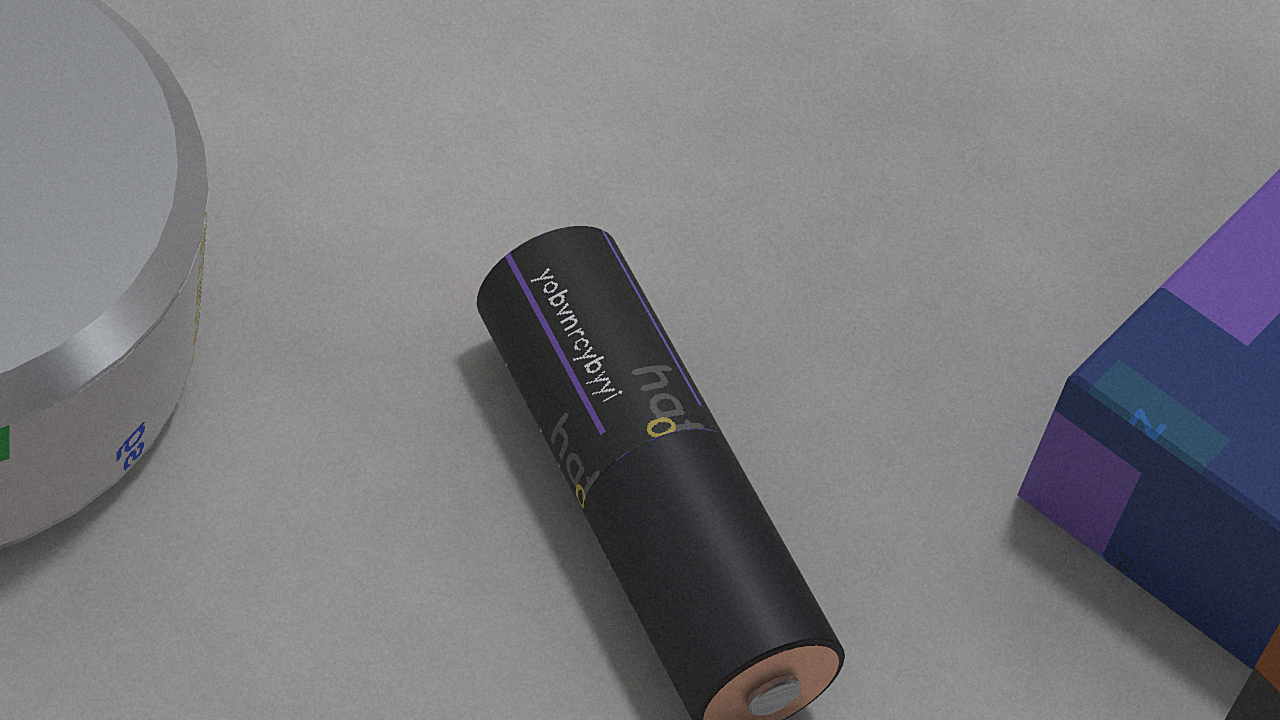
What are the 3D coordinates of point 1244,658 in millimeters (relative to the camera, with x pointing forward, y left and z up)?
(424, -80, -40)

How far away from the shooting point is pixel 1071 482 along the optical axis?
42.6 centimetres

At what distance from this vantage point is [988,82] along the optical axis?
0.48m

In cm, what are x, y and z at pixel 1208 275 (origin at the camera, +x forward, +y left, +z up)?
(42.9, -7.7, 1.1)

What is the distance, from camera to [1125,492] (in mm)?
420

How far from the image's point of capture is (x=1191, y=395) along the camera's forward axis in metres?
0.41

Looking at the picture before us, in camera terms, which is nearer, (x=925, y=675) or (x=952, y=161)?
(x=925, y=675)

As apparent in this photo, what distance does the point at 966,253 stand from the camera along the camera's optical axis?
1.517 feet

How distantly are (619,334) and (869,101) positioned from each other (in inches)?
3.16

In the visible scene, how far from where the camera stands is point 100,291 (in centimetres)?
39.0

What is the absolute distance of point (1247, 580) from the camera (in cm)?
41.4

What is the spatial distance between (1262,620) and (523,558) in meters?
0.10

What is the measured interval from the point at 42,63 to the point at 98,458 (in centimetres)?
5.2

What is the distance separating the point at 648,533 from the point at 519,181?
76 mm

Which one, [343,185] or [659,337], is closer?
[659,337]

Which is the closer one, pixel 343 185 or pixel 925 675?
pixel 925 675

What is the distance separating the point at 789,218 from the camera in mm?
461

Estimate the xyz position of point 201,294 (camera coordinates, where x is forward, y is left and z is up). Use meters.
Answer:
(0.436, 0.060, 0.009)

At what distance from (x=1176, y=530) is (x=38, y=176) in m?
0.15

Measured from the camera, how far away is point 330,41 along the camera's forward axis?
18.44 inches

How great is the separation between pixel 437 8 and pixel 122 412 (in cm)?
10.3
